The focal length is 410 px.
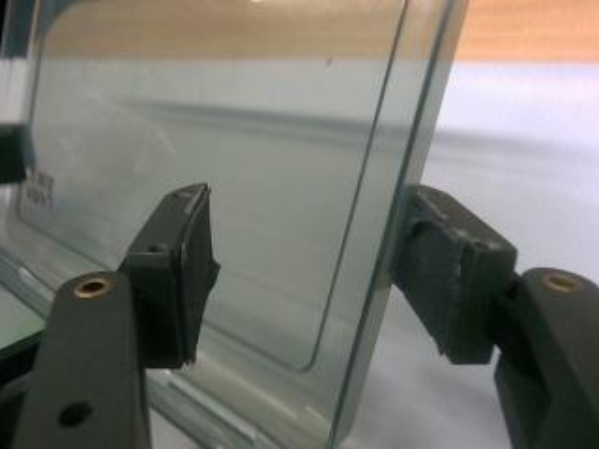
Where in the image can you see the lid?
[233, 122]

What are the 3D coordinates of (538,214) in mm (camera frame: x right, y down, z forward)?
(73, -3, 129)

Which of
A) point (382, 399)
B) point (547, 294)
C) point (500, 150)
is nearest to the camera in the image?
point (547, 294)

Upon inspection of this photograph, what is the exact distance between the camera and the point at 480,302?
75mm

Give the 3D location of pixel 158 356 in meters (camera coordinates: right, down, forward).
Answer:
(-0.027, 0.025, 0.075)

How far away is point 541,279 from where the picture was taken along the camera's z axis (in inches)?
2.87

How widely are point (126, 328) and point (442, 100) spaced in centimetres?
14.5

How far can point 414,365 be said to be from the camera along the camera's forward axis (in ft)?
0.40

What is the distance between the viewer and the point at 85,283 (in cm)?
7.1

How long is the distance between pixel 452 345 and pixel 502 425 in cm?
4.7

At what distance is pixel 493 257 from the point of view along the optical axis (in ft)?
0.24

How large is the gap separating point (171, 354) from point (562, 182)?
124mm

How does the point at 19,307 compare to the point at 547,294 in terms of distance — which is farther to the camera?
the point at 19,307

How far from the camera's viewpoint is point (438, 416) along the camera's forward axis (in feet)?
0.38

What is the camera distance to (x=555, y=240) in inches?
4.86

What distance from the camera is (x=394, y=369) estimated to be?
0.12 m

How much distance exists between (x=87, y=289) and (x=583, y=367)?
3.02 inches

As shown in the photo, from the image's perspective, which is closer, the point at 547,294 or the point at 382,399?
the point at 547,294
